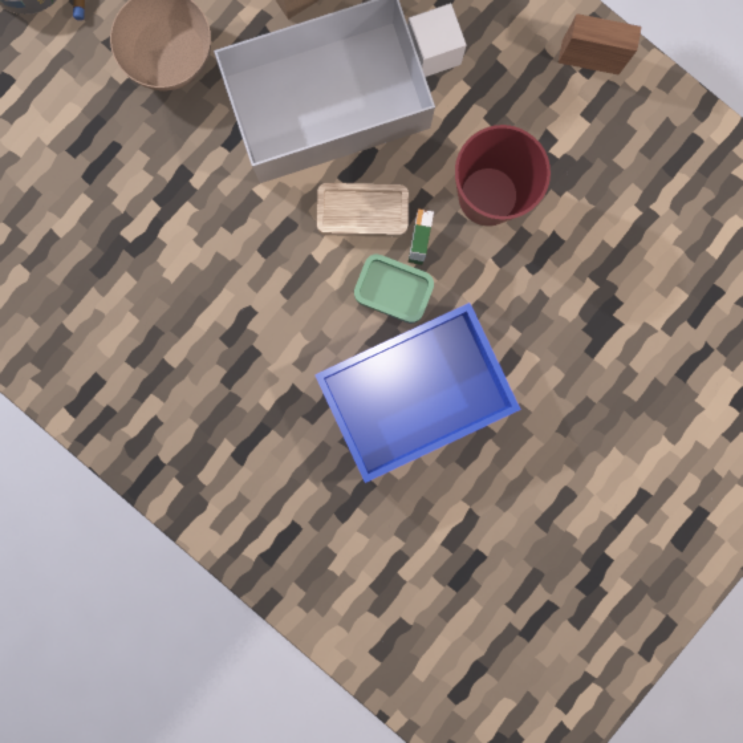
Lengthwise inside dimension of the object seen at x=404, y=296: 63 millimetres
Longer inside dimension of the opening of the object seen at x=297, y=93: 180 millimetres
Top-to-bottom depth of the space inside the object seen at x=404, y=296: 9 millimetres
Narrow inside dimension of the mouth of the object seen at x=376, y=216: 38 millimetres
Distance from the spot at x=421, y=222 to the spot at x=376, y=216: 66 millimetres
